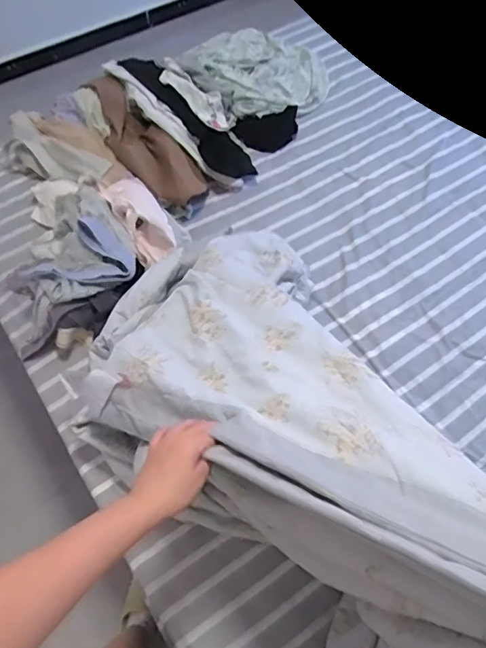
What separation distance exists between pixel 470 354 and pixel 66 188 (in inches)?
34.48

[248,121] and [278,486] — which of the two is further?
[248,121]

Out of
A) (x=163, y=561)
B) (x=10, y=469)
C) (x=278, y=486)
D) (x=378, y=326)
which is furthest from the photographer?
(x=10, y=469)

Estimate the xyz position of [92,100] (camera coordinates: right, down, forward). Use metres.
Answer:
(-0.350, -0.521, 1.190)

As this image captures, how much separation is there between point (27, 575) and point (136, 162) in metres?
0.931

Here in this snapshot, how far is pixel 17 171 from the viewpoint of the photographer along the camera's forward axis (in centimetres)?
117.1

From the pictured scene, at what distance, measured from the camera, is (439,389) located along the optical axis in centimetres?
94.5

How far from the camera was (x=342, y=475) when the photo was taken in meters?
0.464

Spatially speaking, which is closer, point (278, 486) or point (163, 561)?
point (278, 486)

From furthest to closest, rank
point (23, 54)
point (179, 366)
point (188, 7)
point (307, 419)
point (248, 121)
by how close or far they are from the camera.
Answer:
point (188, 7)
point (23, 54)
point (248, 121)
point (179, 366)
point (307, 419)

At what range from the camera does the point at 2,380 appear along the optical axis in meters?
1.537

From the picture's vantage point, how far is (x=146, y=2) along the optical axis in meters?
2.411

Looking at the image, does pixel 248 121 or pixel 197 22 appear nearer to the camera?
pixel 248 121

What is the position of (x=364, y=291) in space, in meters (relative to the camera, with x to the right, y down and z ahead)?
(0.246, -0.067, 1.038)

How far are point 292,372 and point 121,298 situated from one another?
15.79 inches

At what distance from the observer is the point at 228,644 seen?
73.3 centimetres

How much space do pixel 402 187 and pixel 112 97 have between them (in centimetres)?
70.2

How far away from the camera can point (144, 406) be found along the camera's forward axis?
0.707 meters

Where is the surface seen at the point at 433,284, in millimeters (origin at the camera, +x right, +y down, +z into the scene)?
(390, -81, 1048)

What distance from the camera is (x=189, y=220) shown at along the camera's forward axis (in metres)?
1.119

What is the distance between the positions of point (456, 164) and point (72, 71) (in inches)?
66.24

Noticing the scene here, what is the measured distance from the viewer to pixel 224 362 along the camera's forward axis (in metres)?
0.719

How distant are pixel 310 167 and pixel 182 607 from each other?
93.6 cm
